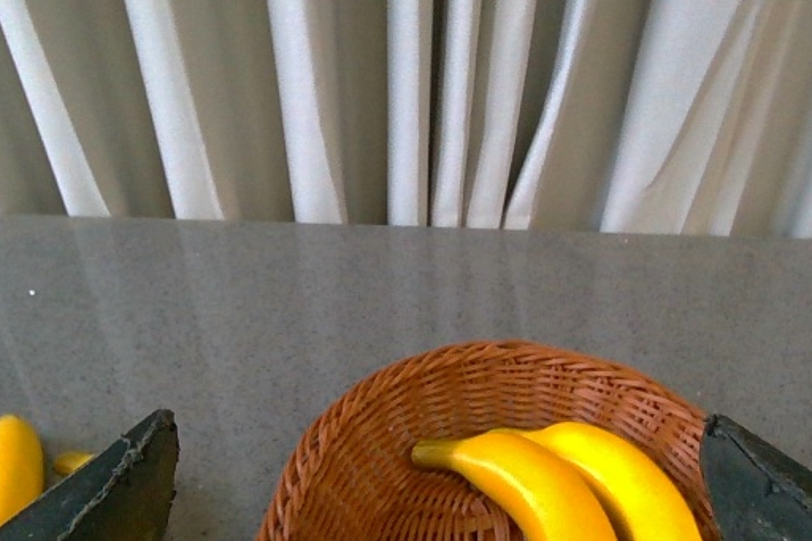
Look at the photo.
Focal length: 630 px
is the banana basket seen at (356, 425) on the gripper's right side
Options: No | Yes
No
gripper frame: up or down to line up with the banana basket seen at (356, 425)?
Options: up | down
down
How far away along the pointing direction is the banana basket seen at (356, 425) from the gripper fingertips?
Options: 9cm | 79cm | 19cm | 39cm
19cm
